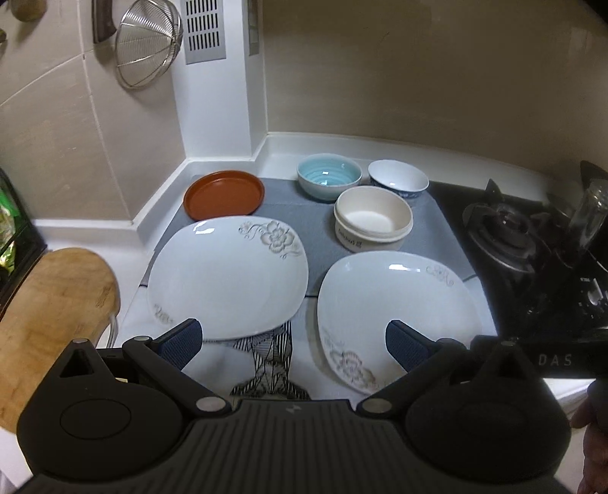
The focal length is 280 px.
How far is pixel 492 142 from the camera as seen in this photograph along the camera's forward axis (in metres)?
0.567

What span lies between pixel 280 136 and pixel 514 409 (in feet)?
2.422

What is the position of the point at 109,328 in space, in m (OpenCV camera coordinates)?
(-0.249, 0.098, 0.308)

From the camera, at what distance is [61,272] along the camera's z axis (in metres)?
0.364

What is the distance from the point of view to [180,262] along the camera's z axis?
0.386 metres

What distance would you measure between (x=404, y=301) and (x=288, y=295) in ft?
0.502

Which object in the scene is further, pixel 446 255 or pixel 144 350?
pixel 446 255

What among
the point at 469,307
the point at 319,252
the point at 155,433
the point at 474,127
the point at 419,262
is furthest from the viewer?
the point at 474,127

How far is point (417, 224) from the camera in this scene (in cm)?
48.4

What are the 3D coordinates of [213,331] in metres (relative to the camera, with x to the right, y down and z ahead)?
(-0.095, 0.088, 0.309)

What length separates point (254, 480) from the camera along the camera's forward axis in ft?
0.123

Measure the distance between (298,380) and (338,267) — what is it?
16.2 centimetres

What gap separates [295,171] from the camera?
599 mm

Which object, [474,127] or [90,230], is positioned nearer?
[90,230]

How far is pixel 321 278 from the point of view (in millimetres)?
387

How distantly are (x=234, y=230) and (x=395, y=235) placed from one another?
245 mm

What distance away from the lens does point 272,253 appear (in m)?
0.405

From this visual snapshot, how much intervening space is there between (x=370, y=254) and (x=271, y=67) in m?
0.532

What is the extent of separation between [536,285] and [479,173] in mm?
374

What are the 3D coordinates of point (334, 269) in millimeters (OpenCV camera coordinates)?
(51, 19, 374)

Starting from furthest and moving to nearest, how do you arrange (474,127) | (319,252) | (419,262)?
(474,127) > (319,252) > (419,262)

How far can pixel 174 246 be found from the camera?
0.400m
